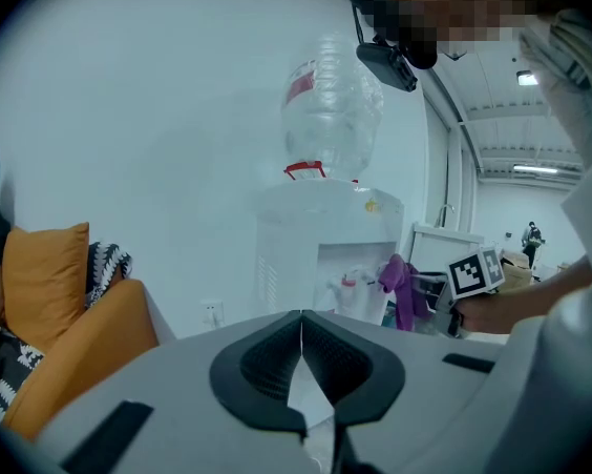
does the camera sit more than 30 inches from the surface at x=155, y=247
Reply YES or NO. NO
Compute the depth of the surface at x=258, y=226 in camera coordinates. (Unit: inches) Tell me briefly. Roughly 18.3 inches.
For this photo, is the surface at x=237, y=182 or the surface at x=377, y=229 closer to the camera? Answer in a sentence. The surface at x=377, y=229 is closer to the camera.
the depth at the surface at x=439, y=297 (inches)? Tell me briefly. Close to 8.7 inches.
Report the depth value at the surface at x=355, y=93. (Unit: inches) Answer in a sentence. Its depth is about 10.6 inches.
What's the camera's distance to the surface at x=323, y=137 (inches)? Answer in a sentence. The camera is 11.9 inches from the surface at x=323, y=137.
